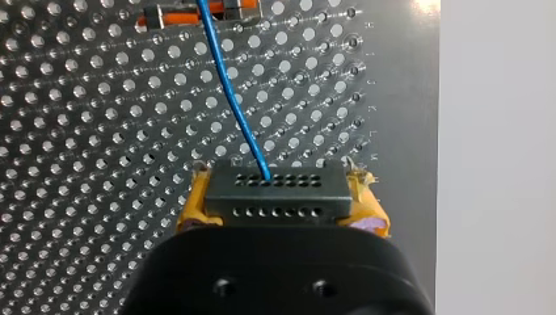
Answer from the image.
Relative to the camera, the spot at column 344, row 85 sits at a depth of 29.7cm.
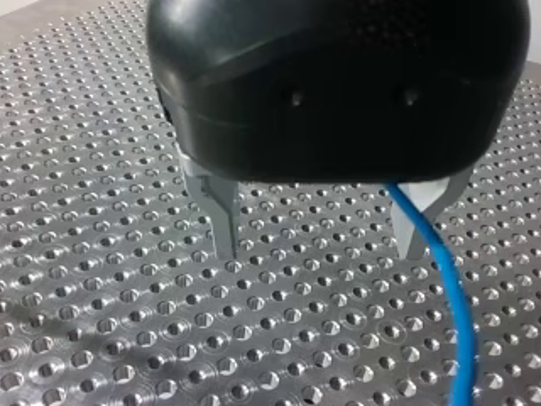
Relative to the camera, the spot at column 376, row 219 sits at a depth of 33.1cm.
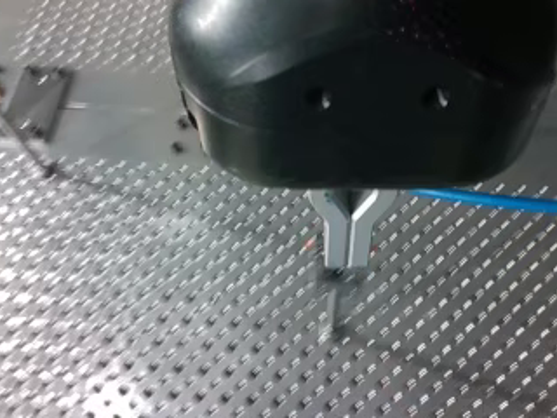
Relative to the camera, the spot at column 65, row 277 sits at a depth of 46.4cm.
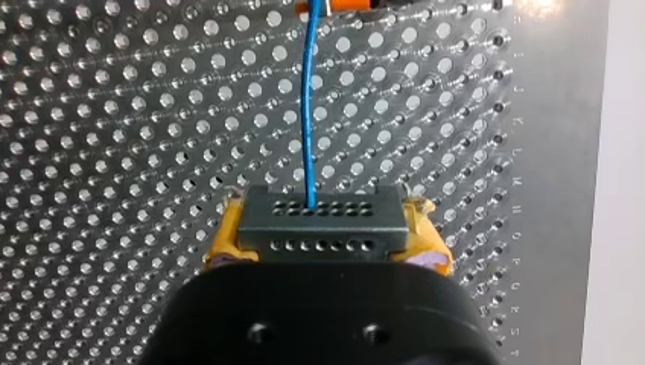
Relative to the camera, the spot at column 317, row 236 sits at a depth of 12.1cm.
